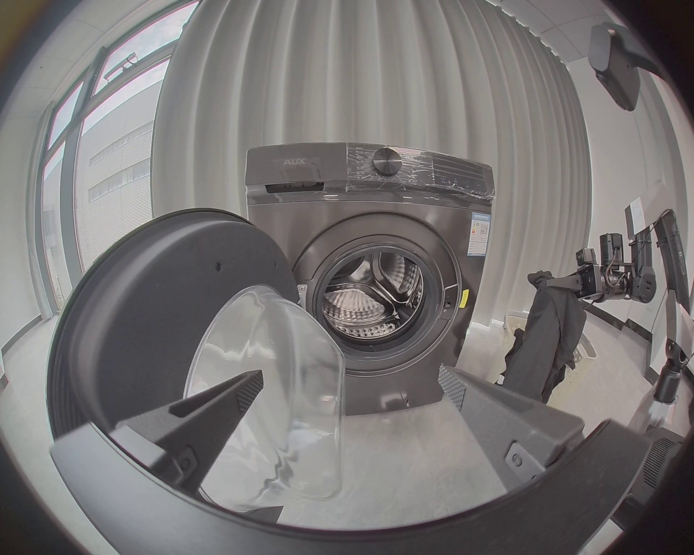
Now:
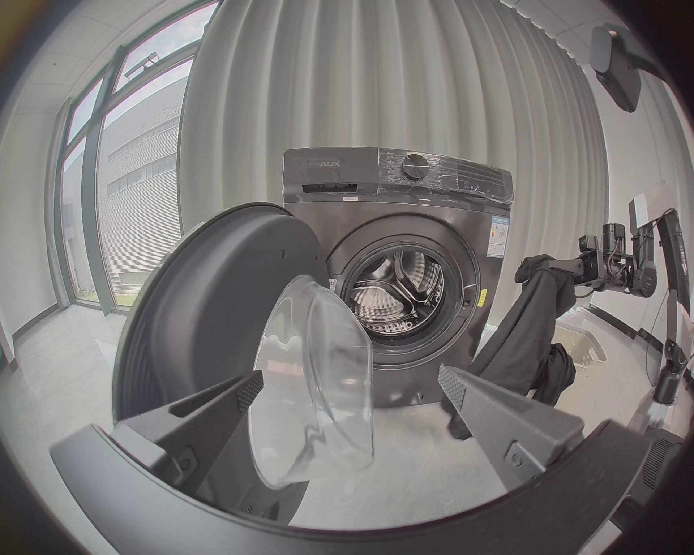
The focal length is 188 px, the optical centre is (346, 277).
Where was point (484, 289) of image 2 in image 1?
[465, 290]
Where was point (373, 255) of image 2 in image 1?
[346, 257]
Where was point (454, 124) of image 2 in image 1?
[433, 121]
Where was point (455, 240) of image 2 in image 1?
[434, 240]
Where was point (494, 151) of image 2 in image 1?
[475, 148]
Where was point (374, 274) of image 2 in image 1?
[353, 276]
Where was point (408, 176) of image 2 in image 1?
[379, 171]
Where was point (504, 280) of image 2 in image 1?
[487, 280]
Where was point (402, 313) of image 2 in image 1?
[384, 315]
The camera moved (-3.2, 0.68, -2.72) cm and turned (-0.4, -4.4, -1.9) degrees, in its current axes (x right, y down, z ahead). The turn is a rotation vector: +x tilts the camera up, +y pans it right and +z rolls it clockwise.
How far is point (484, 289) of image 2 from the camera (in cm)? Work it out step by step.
Match in image 1: (465, 290)
Lens distortion: too large to triangulate
Depth by eye ≈ 45.8 cm
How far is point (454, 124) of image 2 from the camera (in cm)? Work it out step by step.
Match in image 1: (433, 121)
Lens distortion: too large to triangulate
Depth by eye ≈ 65.4 cm
